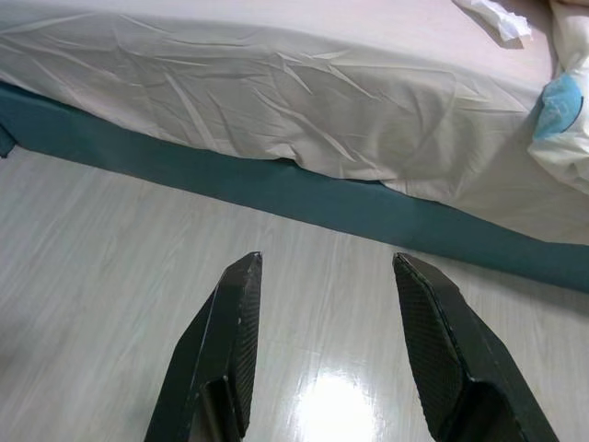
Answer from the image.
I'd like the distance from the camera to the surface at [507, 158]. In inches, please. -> 21.2
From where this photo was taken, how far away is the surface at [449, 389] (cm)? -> 7.2
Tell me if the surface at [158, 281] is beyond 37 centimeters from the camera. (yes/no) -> Yes
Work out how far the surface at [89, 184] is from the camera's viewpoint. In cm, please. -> 87.6
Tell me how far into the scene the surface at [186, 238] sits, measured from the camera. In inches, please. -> 32.4
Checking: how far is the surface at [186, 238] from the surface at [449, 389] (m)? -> 0.798
